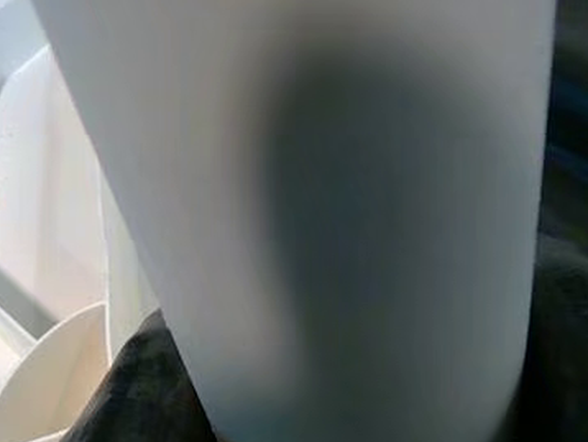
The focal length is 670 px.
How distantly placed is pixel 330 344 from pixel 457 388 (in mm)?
13

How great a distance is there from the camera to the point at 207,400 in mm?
64

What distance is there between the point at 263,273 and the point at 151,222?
0.40 inches

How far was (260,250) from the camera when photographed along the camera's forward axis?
0.169ft

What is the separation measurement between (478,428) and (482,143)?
0.092ft

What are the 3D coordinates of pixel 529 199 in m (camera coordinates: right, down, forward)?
(0.020, -0.002, 0.056)

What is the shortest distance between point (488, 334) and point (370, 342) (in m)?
0.011

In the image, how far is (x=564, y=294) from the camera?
0.068m

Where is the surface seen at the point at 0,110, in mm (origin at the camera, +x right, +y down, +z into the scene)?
(-134, -50, 303)

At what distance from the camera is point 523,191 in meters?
0.055

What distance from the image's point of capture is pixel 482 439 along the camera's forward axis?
0.064 meters

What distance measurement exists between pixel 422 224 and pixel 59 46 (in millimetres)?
32

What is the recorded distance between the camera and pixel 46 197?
251 millimetres

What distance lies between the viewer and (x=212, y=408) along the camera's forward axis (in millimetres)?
64

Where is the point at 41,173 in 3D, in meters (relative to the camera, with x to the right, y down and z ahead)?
(-0.100, -0.019, 0.265)

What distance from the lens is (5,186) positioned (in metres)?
0.258

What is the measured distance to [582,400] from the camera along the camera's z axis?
0.061 m
